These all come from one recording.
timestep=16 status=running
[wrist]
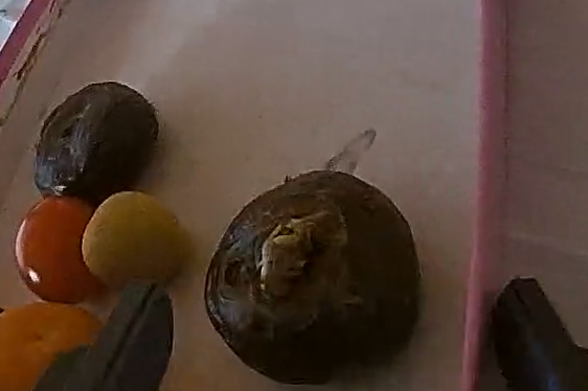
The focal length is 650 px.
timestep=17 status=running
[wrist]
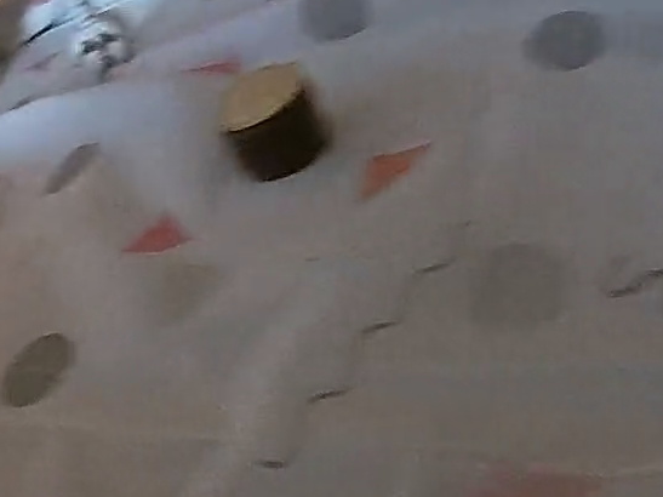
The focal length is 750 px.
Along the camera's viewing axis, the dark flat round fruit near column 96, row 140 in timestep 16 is 7.0 inches out.
